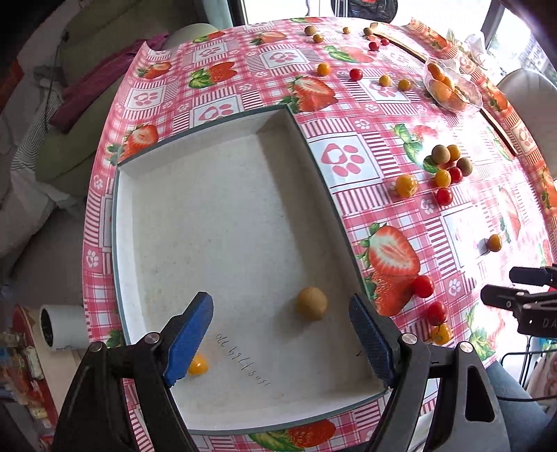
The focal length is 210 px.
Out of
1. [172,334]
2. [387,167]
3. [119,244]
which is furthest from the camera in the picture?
[387,167]

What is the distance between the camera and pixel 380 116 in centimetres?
22.9

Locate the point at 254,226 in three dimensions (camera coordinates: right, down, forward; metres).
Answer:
(-0.024, -0.010, 0.196)

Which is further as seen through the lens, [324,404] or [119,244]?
[119,244]

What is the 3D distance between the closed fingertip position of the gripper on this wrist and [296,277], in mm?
53

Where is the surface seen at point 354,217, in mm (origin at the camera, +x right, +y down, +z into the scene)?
(70, -19, 196)

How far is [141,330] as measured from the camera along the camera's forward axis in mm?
167

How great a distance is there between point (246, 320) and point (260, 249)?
0.208 feet

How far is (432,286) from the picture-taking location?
0.155 meters

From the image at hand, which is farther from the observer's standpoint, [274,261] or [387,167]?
[387,167]

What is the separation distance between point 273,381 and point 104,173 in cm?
30.2

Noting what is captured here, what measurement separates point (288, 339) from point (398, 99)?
350 mm

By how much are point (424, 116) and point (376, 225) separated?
21.3cm

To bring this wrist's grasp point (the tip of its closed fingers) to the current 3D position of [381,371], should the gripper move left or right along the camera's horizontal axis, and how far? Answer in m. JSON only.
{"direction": "right", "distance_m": 0.040}

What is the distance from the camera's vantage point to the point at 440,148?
190mm

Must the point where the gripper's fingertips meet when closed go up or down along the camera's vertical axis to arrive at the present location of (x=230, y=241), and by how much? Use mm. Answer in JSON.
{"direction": "up", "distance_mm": 31}

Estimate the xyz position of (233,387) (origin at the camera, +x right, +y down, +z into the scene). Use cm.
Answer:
(-4.3, 13.7, 15.8)

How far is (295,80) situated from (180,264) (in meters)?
0.288

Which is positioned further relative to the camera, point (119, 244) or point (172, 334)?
point (119, 244)

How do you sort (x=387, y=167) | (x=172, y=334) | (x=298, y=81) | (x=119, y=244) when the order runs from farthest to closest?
(x=298, y=81) > (x=387, y=167) > (x=119, y=244) > (x=172, y=334)

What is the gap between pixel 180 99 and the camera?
0.264 metres

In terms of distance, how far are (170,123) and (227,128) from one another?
0.118 meters

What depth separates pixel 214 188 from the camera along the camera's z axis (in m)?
0.209

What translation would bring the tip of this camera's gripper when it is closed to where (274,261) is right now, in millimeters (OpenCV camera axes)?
(-5, -14, 56)

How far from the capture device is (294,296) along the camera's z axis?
17.8 centimetres

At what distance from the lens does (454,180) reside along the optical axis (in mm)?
193

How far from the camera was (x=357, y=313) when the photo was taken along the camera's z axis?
0.098 m
